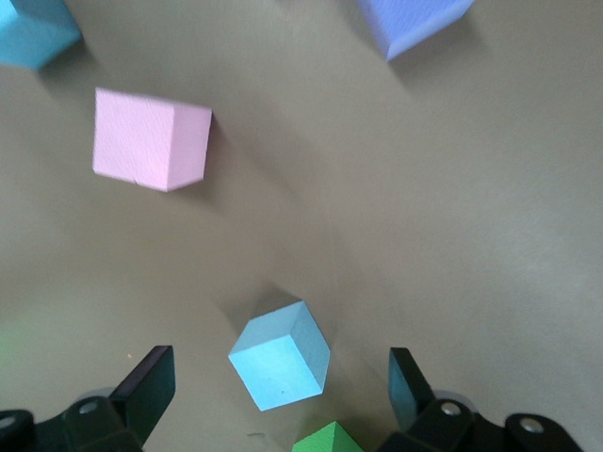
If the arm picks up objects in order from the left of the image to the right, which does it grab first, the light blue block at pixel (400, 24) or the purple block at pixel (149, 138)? the purple block
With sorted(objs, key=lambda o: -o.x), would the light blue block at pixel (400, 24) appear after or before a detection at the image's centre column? before
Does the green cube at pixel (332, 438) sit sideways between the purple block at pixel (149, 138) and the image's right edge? yes
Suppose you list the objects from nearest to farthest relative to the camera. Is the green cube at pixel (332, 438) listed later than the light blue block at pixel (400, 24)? yes
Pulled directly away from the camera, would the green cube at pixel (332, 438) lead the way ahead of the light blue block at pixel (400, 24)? yes
